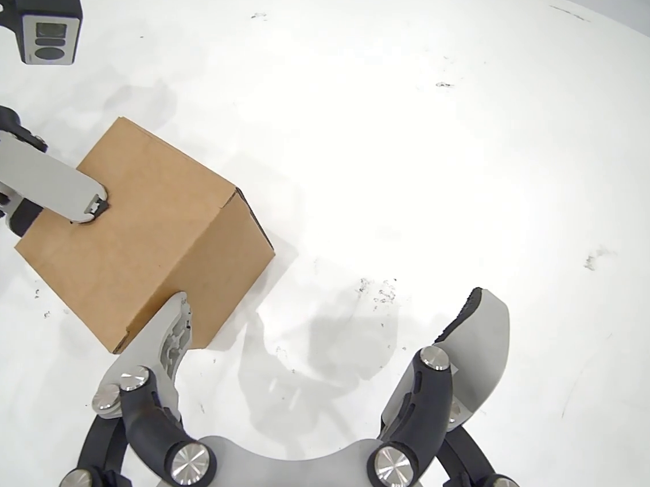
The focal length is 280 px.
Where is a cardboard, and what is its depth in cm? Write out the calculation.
Location: (176, 227)
Edge pixels: (87, 325), (210, 170)
Apparent size = √((210 - 87)² + (325 - 170)²) = 198 px
Actual size ≈ 8.7 cm
Depth = focal length × actual size / apparent size = 280 × 8.7 / 198 = 12.3 cm
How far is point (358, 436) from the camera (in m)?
0.16
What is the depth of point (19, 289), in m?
0.21
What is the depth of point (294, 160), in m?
0.21
